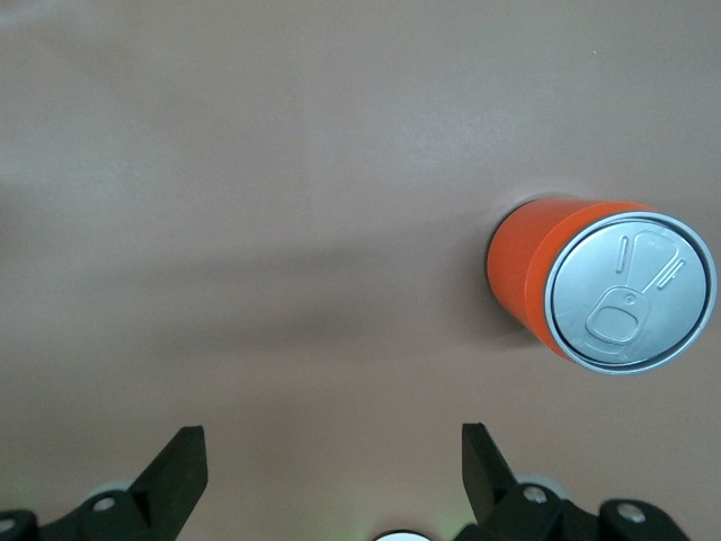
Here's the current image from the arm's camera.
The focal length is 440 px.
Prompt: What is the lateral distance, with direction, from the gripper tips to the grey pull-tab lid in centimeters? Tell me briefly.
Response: 27.7 cm to the right or so.

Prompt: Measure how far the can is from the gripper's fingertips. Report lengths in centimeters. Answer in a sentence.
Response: I'd put it at 36.6 cm.

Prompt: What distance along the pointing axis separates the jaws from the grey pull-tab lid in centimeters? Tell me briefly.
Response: Roughly 26.1 cm.

